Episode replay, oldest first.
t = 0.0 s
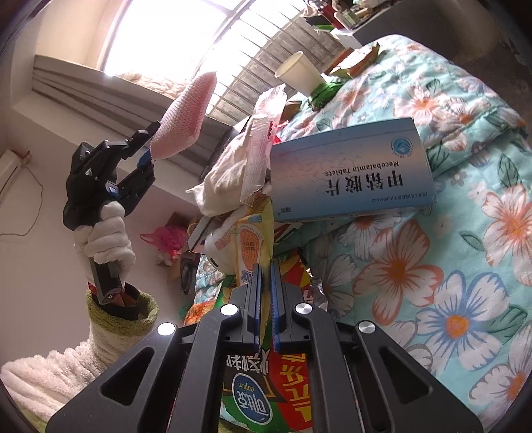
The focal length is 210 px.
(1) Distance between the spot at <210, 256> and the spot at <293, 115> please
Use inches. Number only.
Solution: 12.5
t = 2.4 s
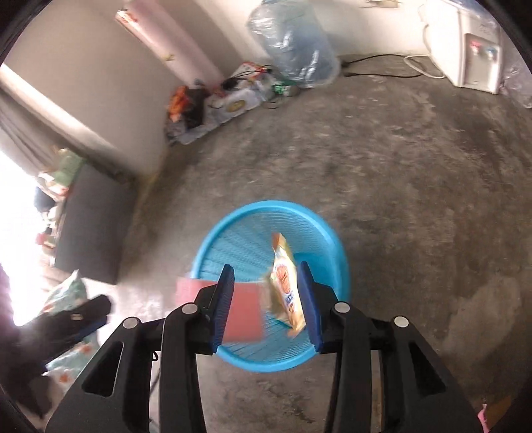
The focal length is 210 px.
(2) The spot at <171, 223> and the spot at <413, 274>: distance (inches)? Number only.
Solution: 32.9
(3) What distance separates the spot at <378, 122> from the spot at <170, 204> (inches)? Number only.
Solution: 34.0
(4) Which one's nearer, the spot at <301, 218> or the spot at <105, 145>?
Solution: spot at <301, 218>
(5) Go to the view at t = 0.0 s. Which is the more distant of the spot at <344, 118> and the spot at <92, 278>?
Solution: spot at <344, 118>
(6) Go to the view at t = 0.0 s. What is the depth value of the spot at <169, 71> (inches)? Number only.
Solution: 64.2
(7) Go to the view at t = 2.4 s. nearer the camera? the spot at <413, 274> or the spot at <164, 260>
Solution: spot at <413, 274>
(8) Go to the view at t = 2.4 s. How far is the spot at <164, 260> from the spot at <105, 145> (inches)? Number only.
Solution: 27.1
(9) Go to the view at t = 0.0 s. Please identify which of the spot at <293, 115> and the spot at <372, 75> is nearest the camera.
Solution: spot at <372, 75>
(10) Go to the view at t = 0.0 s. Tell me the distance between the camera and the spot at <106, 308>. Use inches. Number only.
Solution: 8.3
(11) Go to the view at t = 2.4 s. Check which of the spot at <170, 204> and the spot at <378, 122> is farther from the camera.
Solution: spot at <170, 204>
